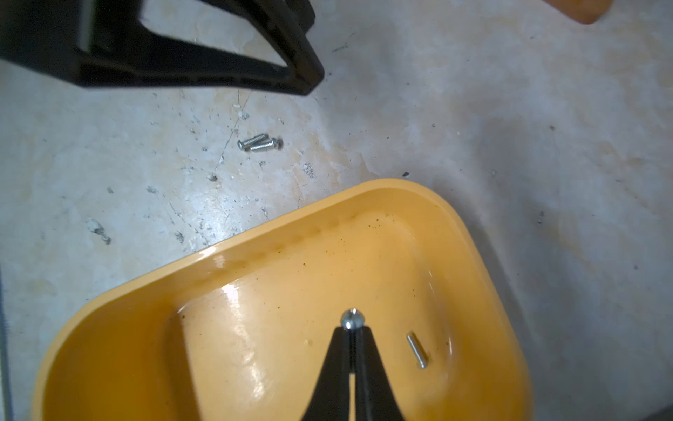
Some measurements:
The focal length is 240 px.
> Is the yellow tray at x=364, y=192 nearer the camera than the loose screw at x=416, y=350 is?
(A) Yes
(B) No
(A)
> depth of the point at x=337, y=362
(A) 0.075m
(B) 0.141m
(A)
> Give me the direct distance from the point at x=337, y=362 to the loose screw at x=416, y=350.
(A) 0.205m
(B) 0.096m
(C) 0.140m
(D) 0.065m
(C)
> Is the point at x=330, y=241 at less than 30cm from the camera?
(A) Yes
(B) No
(A)
